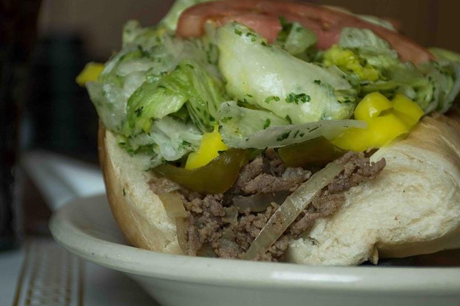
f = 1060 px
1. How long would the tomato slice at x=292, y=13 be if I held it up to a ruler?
roughly 7.5 cm
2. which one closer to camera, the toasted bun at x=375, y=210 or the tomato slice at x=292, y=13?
the toasted bun
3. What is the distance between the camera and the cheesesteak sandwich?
roughly 26.9 cm
